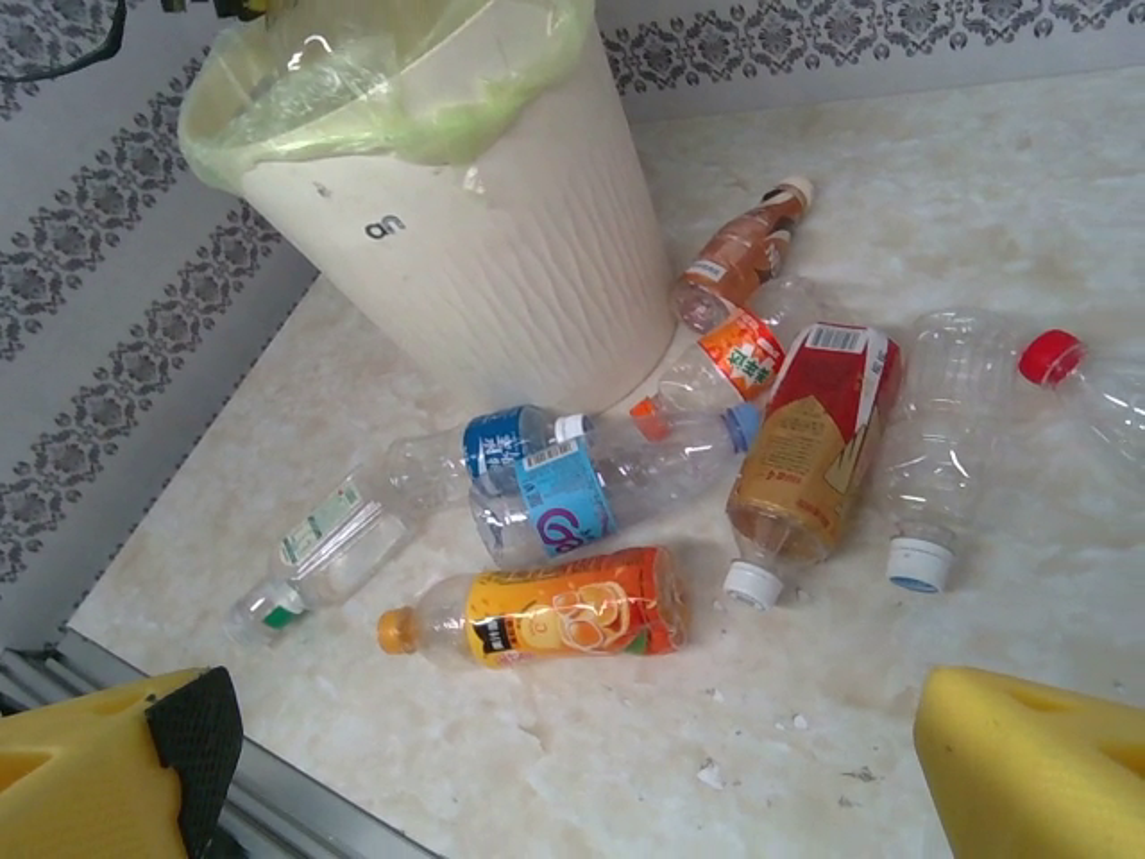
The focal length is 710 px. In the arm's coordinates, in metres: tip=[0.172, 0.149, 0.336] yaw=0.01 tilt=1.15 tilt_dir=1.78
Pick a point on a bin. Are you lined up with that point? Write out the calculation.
Bin: at (483, 231)
Spot straight below the gripper: below the picture
Error right in the picture ≈ -0.106 m
Error up in the picture ≈ 0.309 m
Picture right, in the arm's axes = (cos(yaw), sin(yaw)) = (cos(0.01), sin(0.01)) = (1.000, 0.010)
Picture up, in the arm's axes = (-sin(yaw), cos(yaw)) = (-0.010, 1.000)
Move = error right * picture right + error up * picture up = -0.106 * (1.000, 0.010) + 0.309 * (-0.010, 1.000) = (-0.109, 0.308) m
Goal = tip + move = (0.172, 0.149) + (-0.109, 0.308) = (0.063, 0.457) m
Length of the move = sqrt((-0.109)^2 + 0.308^2) = 0.327 m
Lined up (within 0.02 m)? 0.327 >= 0.02, so no
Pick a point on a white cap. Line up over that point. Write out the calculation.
White cap: at (920, 566)
Spot straight below the gripper: below the picture
Error right in the picture ≈ 0.073 m
Error up in the picture ≈ 0.140 m
Picture right, in the arm's axes = (cos(yaw), sin(yaw)) = (cos(0.01), sin(0.01)) = (1.000, 0.010)
Picture up, in the arm's axes = (-sin(yaw), cos(yaw)) = (-0.010, 1.000)
Move = error right * picture right + error up * picture up = 0.073 * (1.000, 0.010) + 0.140 * (-0.010, 1.000) = (0.072, 0.141) m
Goal = tip + move = (0.172, 0.149) + (0.072, 0.141) = (0.244, 0.290) m
Length of the move = sqrt(0.072^2 + 0.141^2) = 0.158 m
Lined up before the move (within 0.02 m)? 0.158 >= 0.02, so no
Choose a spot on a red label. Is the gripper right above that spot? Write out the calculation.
Red label: at (816, 448)
Spot straight below the gripper: below the picture
Error right in the picture ≈ 0.038 m
Error up in the picture ≈ 0.209 m
Picture right, in the arm's axes = (cos(yaw), sin(yaw)) = (cos(0.01), sin(0.01)) = (1.000, 0.010)
Picture up, in the arm's axes = (-sin(yaw), cos(yaw)) = (-0.010, 1.000)
Move = error right * picture right + error up * picture up = 0.038 * (1.000, 0.010) + 0.209 * (-0.010, 1.000) = (0.036, 0.209) m
Goal = tip + move = (0.172, 0.149) + (0.036, 0.209) = (0.208, 0.358) m
Length of the move = sqrt(0.036^2 + 0.209^2) = 0.212 m
Lined up (within 0.02 m)? 0.212 >= 0.02, so no
